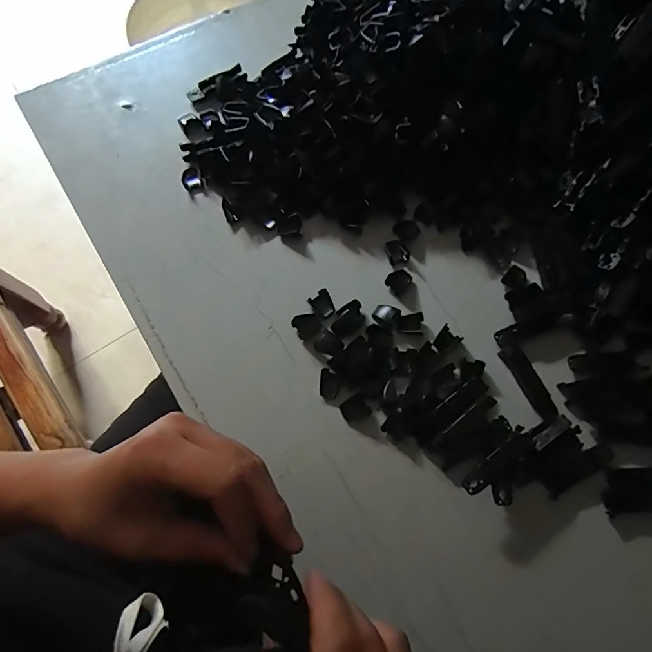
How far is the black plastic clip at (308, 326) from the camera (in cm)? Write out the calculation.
Edge pixels: (297, 334), (320, 319)
Physical span ≈ 2.4 cm
Span in pixels = √((320 - 297)² + (334 - 319)²) = 27 px
Focal length ≈ 430 px
Depth = focal length × physical span / span in pixels = 430 × 2.4 / 27 = 38.2 cm
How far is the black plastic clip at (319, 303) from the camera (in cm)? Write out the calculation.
Edge pixels: (317, 291), (332, 314)
Physical span ≈ 2.4 cm
Span in pixels = √((332 - 317)² + (314 - 291)²) = 27 px
Depth = focal length × physical span / span in pixels = 430 × 2.4 / 27 = 38.2 cm
